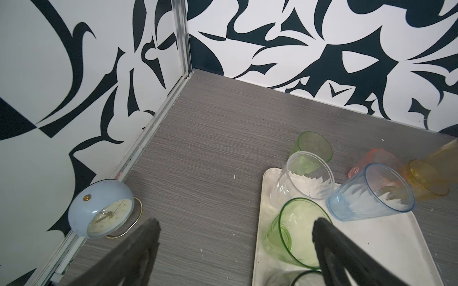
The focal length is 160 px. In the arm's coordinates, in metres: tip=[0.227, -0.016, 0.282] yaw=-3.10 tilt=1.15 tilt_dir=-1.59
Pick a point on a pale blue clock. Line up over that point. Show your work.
Pale blue clock: at (101, 210)
Going straight down, the gripper lands at: (214, 259)
Gap right in the image ≈ -0.187 m
Gap up in the image ≈ 0.054 m
Image right, in the arm's axes = (cos(yaw), sin(yaw)) = (cos(-3.10), sin(-3.10)) = (-0.999, -0.042)
Image up, in the arm's axes = (-sin(yaw), cos(yaw)) = (0.042, -0.999)
Move = gap right * image right + gap up * image up = -0.187 * (-0.999, -0.042) + 0.054 * (0.042, -0.999) = (0.189, -0.046) m
New position = tip + move = (0.227, -0.016) + (0.189, -0.046) = (0.416, -0.062) m
Length of the move = sqrt(0.189^2 + (-0.046)^2) = 0.195 m
Lined up before the move (within 0.02 m)? 0.195 >= 0.02, so no
